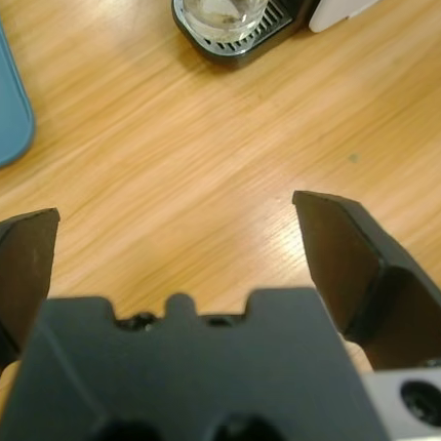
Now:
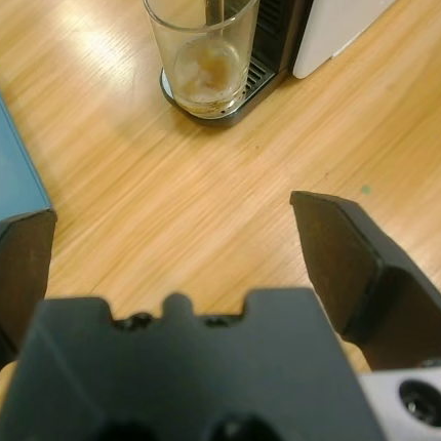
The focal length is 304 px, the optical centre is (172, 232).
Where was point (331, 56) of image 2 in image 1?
[348, 16]
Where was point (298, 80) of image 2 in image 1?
[312, 34]
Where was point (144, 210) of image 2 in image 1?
[135, 142]
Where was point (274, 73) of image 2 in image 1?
[291, 19]
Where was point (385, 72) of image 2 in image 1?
[395, 44]
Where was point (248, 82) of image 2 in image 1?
[263, 22]
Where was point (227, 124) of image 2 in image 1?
[233, 66]
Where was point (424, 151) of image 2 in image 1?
[413, 130]
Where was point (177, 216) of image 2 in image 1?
[169, 154]
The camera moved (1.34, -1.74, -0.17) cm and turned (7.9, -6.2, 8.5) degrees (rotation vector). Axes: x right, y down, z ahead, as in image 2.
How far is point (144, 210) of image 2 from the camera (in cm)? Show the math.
Match in image 1: (135, 142)
Lens distortion: small
With the camera's turn undone = (135, 142) rotated by (-7.9, 6.2, -8.5) degrees = (159, 190)
Disparity in y = 190 - 210 = -20 px
Pixels from centre = 190 - 232 = -42 px
Depth = (focal length * move down - pixels from centre * move ahead) / disparity = (304 * (-1.74) - (-42) * (-0.17)) / (-20) = (-528.96 - 7.14) / (-20) = -536.1 / (-20) = 26.8 cm
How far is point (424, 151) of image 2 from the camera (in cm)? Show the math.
Match in image 1: (413, 130)
Lens distortion: small
With the camera's turn undone = (413, 130) rotated by (-7.9, 6.2, -8.5) degrees = (442, 129)
Disparity in y = 129 - 151 = -22 px
Pixels from centre = 129 - 232 = -103 px
Depth = (focal length * move down - pixels from centre * move ahead) / disparity = (304 * (-1.74) - (-103) * (-0.17)) / (-22) = (-528.96 - 17.51) / (-22) = -546.47 / (-22) = 24.8 cm
